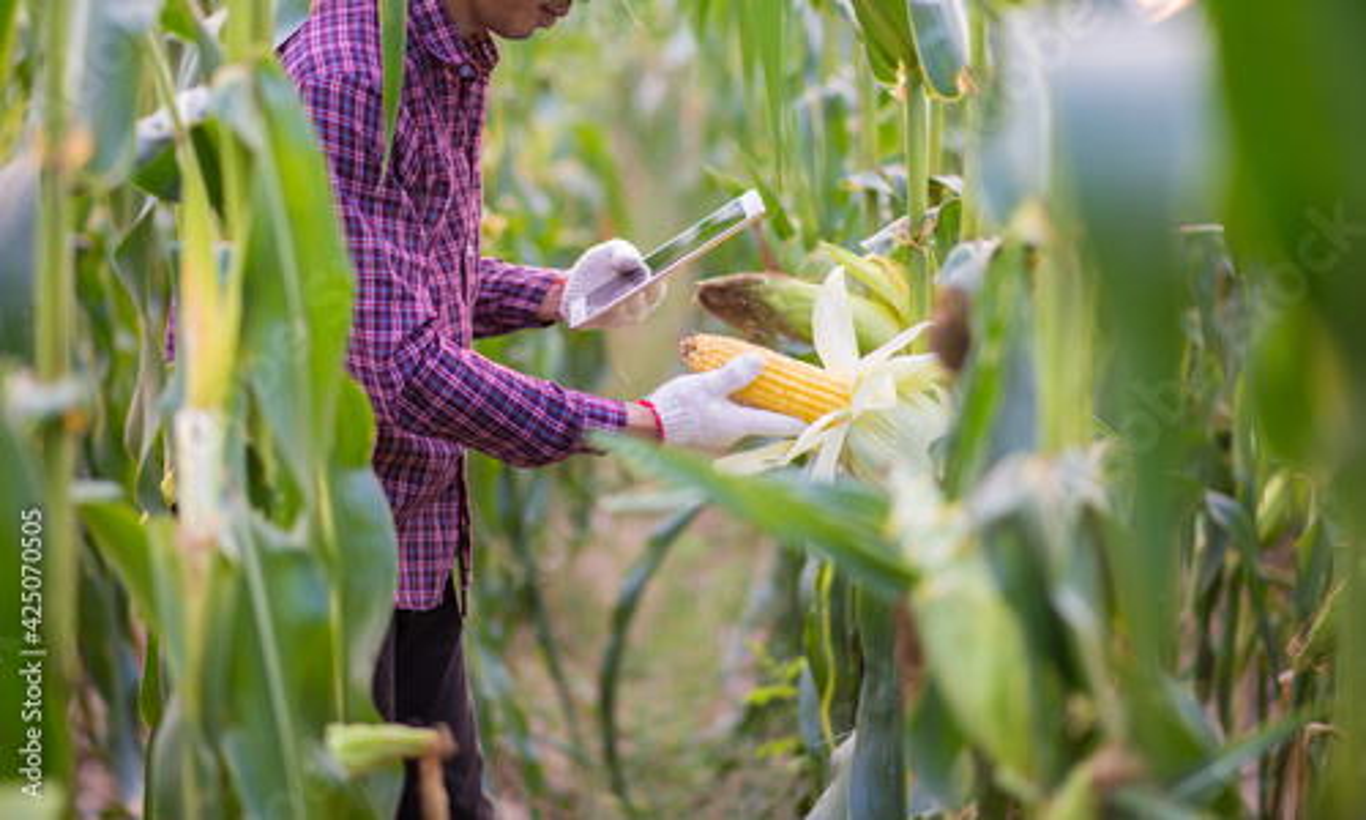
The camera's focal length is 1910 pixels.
is the corn cob at (774, 378) thinner than 0.27 ft across Answer: yes
I'm curious how wide the white glove at (714, 408) is. [feet] Tell me briefly. Answer: Something like 0.3 ft.
How far does the corn husk at (785, 310) lie from the point of view of this shot? [feet] Tell me briefly. Answer: 6.7 ft or so.
What is the real-world size of the tablet computer at (667, 258) at its longest? [feet] Answer in a sentence. Answer: I'd guess 0.8 ft.
Checking: how far is the white glove at (714, 408) from my camera right now? [feet] Tell me briefly. Answer: 6.6 ft.
i wonder if the corn husk at (785, 310) is wider than 0.5 ft Answer: no
